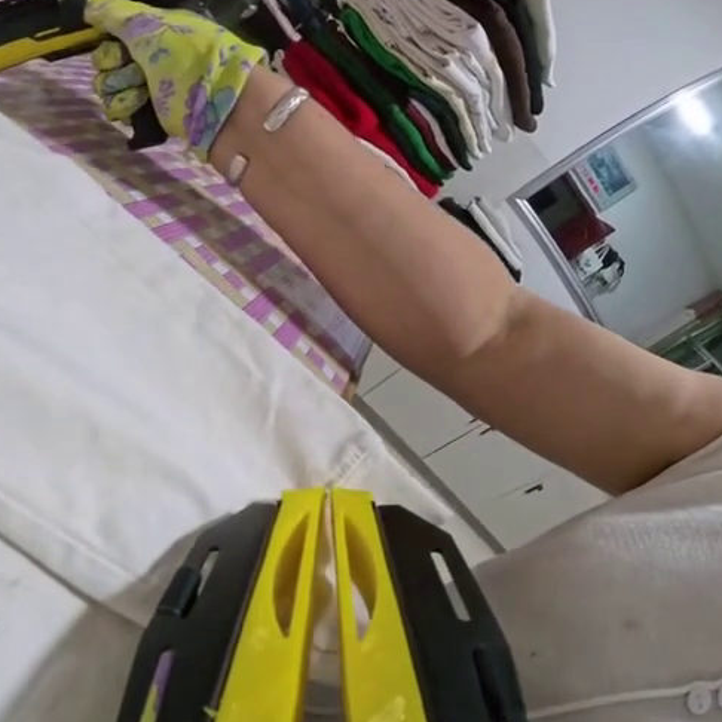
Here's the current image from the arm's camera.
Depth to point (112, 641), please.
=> 9.1cm.
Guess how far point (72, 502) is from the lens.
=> 10.6cm.
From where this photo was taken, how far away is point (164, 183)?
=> 30.6cm.
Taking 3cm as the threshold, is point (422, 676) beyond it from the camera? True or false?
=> True.
